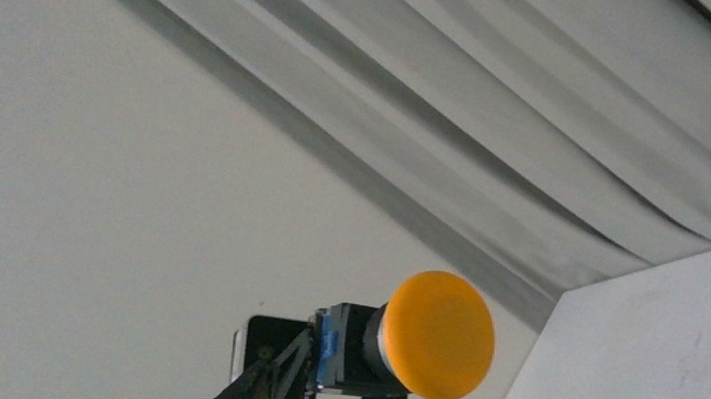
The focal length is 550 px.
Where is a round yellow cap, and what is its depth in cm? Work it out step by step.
Location: (438, 337)
Opposite edges: (394, 292), (481, 378)
Size in pixels = √((481 − 394)² + (378 − 292)²) = 122 px
True size ≈ 3.2 cm
Depth = focal length × true size / size in pixels = 550 × 3.2 / 122 = 14.4 cm
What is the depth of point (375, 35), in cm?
63.5
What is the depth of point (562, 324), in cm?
91.3
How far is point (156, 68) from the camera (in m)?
0.846
